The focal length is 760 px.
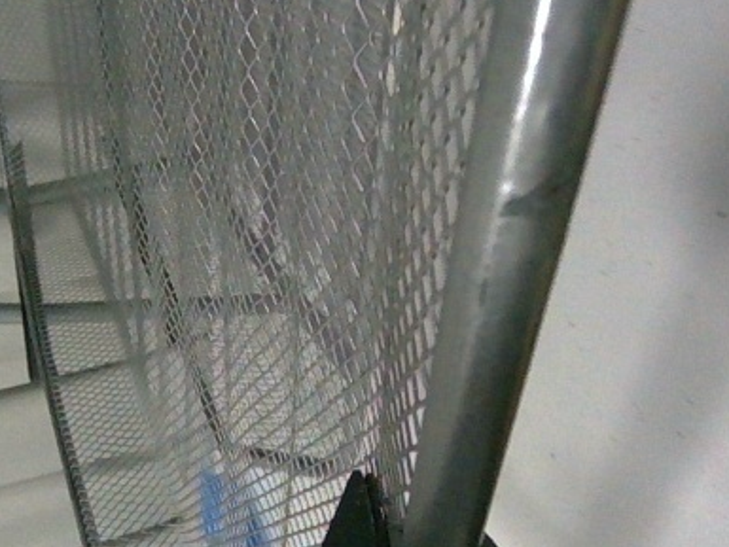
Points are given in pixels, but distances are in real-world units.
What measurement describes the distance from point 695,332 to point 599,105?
0.117 m

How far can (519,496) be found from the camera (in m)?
0.214

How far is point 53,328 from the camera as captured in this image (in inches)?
11.34

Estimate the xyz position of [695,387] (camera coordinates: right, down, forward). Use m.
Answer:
(0.066, 0.023, 0.155)

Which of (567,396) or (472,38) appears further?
(567,396)

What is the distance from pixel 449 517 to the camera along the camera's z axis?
0.065 meters

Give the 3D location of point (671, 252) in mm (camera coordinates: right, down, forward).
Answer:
(61, -4, 157)

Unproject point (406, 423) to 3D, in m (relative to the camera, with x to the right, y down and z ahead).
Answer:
(0.004, 0.016, 0.082)

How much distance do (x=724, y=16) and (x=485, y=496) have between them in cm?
11.3

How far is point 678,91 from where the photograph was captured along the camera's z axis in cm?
15.1

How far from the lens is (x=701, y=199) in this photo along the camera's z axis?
14.9 cm

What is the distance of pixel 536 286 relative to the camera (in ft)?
0.185

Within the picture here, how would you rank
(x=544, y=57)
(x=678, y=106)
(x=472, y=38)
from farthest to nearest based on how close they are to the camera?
(x=678, y=106) → (x=472, y=38) → (x=544, y=57)

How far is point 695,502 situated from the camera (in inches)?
6.23

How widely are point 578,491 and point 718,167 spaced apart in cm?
8.8

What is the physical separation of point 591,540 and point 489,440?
145 millimetres

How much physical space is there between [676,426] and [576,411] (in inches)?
1.21

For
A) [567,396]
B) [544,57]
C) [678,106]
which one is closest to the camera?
[544,57]

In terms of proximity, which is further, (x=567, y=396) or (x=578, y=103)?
(x=567, y=396)

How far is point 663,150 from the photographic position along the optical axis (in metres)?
0.156

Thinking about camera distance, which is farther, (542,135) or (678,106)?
(678,106)

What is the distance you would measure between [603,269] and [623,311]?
0.011 meters

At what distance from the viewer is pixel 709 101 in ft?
0.477
